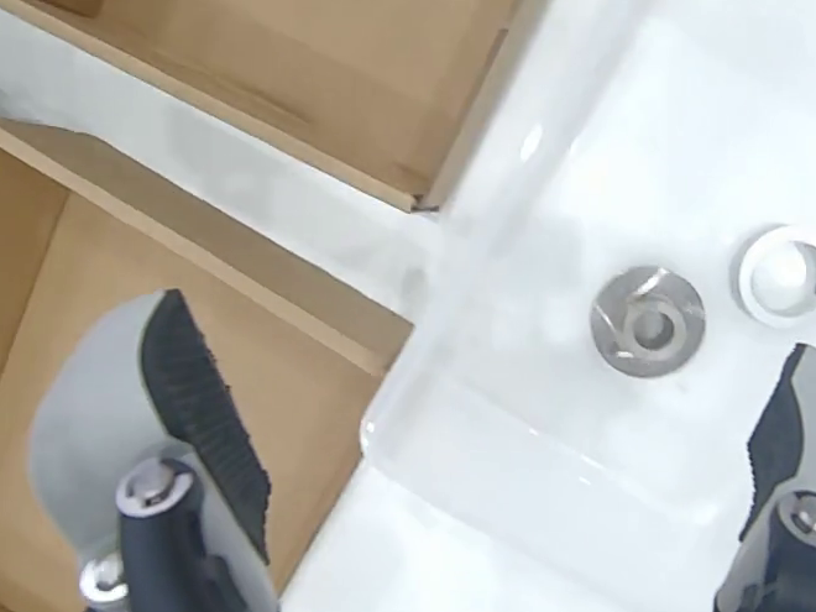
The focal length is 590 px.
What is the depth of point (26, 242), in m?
0.307
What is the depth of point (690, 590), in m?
0.270
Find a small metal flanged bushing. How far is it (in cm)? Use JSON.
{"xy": [649, 320], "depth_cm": 28.2}
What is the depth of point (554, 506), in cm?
27.5
